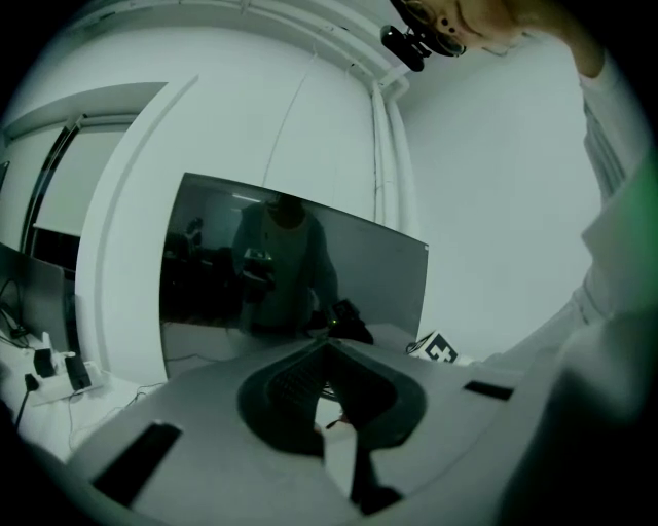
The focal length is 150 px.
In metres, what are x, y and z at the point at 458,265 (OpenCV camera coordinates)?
(0.706, 0.013, 0.697)

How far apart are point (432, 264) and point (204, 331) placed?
103.4cm

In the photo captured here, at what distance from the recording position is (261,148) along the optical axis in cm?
46.0

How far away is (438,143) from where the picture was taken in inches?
32.88

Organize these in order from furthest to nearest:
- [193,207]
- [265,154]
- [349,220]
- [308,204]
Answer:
[265,154], [349,220], [308,204], [193,207]

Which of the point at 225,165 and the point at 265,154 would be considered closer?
the point at 225,165

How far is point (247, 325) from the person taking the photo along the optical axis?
21.0cm

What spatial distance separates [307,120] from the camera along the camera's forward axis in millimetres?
565

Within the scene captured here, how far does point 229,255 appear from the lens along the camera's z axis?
207mm

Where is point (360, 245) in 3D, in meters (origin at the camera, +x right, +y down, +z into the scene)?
(0.068, -0.038, 0.315)

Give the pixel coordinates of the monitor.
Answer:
(298,268)

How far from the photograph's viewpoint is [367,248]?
1.061ft

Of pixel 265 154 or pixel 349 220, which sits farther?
pixel 265 154

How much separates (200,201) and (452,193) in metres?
1.163

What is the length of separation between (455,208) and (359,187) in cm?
60.9

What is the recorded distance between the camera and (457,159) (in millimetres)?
725

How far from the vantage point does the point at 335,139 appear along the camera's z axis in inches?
25.20

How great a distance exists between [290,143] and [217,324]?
2.148 feet
